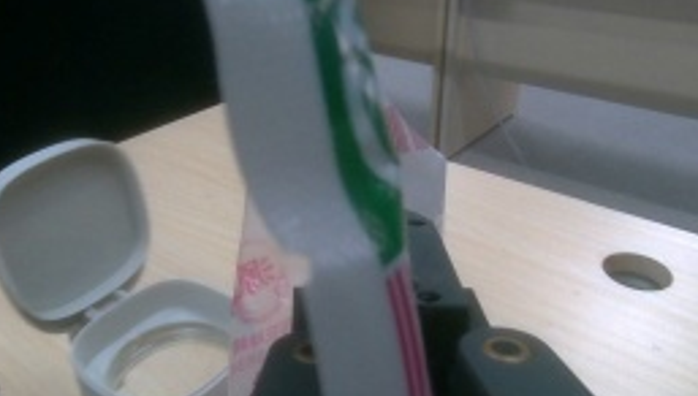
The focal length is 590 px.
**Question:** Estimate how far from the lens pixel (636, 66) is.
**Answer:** 1686 millimeters

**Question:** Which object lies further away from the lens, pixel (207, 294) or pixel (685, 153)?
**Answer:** Pixel (685, 153)

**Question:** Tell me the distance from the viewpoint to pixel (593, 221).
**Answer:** 535 millimeters

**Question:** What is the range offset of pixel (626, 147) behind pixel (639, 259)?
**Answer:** 1791 millimeters

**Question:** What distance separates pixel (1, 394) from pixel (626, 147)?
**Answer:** 2318 millimeters

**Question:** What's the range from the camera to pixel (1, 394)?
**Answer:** 357 millimeters

